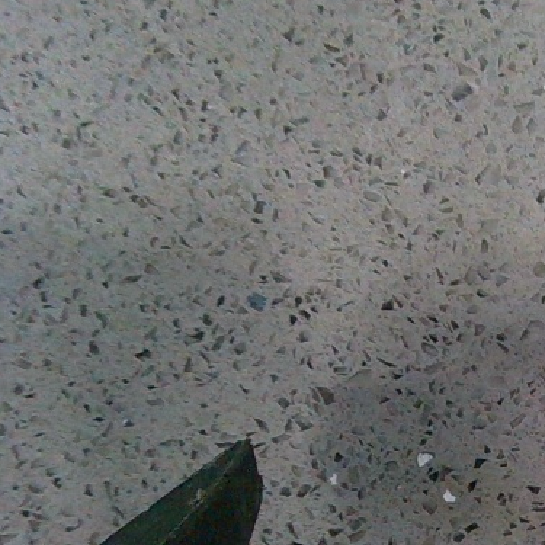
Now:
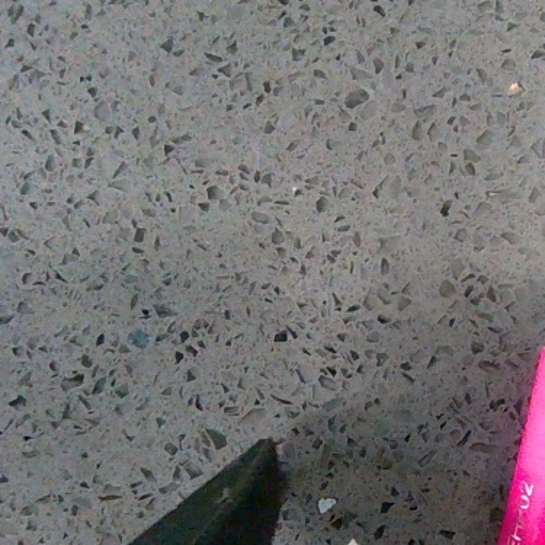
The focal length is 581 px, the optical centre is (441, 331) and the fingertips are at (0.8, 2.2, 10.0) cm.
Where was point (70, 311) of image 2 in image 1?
[193, 274]
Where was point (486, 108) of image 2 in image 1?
out of view
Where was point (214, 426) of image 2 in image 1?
[323, 384]
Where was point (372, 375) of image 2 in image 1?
[470, 344]
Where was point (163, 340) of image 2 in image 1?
[279, 304]
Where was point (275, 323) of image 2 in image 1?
[382, 293]
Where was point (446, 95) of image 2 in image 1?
[544, 93]
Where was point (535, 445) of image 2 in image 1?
out of view
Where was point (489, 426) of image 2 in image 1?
out of view
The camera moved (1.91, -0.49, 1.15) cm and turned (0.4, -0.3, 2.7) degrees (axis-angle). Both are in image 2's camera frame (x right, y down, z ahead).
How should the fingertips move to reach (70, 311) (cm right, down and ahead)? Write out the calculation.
In image 1: (193, 274)
Lens distortion: small
With the camera's turn undone = (193, 274) rotated by (-0.4, 0.3, -2.7) degrees = (194, 290)
Shift in x = 194 - 70 = 124 px
Pixels from centre = 194 - 441 = -247 px
Depth = (focal length × move right - pixels from centre × move ahead) / shift = (581 × 1.91 - (-247) × 1.15) / 124 = (1109.71 - (-284.05)) / 124 = 1393.76 / 124 = 11.2 cm
Right of the camera = (x - centre x) × depth / focal length = (70 - 441) × 11.2 / 581 = -7.2 cm
Down from the camera = (y - centre y) × depth / focal length = (311 - 331) × 11.2 / 581 = -0.4 cm
Offset = (right, down, depth) - fingertips = (-7.2, -0.4, 11.2) - (0.8, 2.2, 10.0) = (-8.0, -2.6, 1.2) cm
Is that point where the fingertips would close? no
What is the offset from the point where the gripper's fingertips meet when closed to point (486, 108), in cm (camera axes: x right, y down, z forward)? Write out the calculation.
In image 1: out of view, so can't triangulate
Depth by eye ≈ 10.9 cm
Right of the camera = (x - centre x) × depth / focal length = (486 - 441) × 10.9 / 581 = 0.8 cm
Down from the camera = (y - centre y) × depth / focal length = (108 - 331) × 10.9 / 581 = -4.2 cm
Offset = (right, down, depth) - fingertips = (0.8, -4.2, 10.9) - (0.8, 2.2, 10.0) = (0.0, -6.4, 0.9) cm
Is that point where the fingertips would close? no
